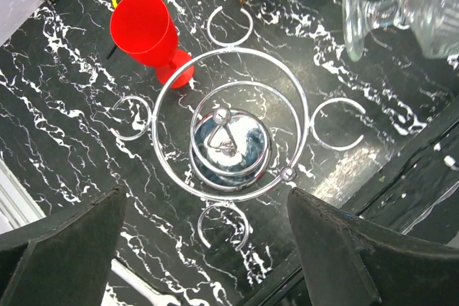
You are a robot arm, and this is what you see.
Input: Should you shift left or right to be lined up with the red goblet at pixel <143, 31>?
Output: left
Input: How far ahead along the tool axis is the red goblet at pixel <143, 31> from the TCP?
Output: 33.0 cm
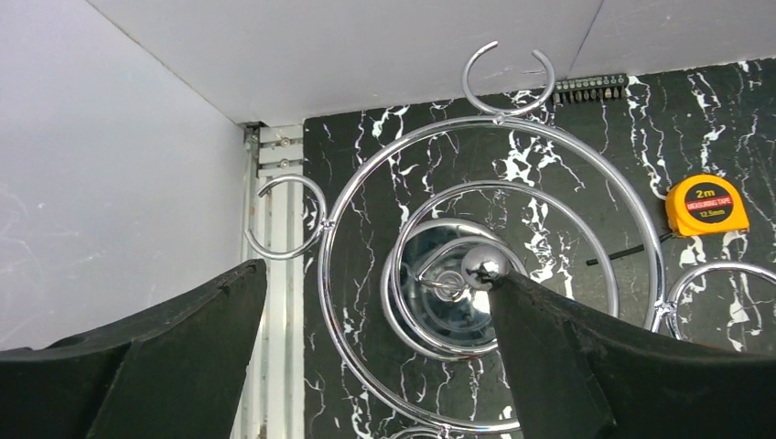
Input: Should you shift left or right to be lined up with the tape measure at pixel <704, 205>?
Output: right
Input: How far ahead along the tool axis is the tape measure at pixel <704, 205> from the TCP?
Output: 16.5 cm
